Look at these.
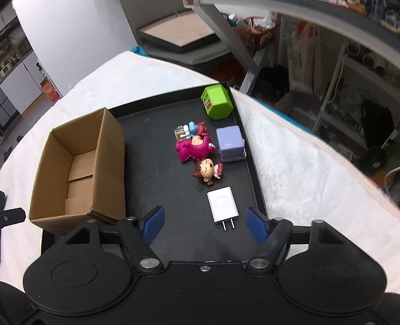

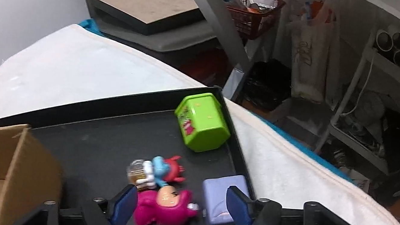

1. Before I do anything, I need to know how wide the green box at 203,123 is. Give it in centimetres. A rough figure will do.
5 centimetres.
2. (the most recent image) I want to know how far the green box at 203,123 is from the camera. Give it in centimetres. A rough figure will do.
23 centimetres.
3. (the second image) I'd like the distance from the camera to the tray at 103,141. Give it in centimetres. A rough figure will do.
27 centimetres.
